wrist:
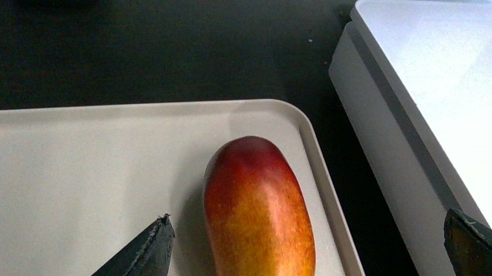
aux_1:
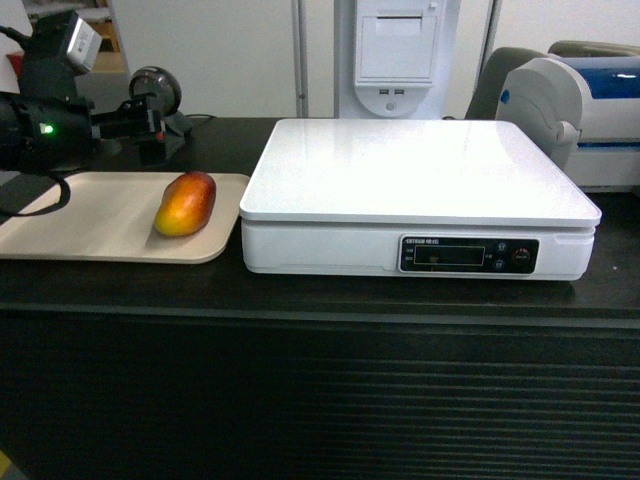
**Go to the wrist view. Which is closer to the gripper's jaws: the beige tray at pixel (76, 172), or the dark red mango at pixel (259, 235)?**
The dark red mango.

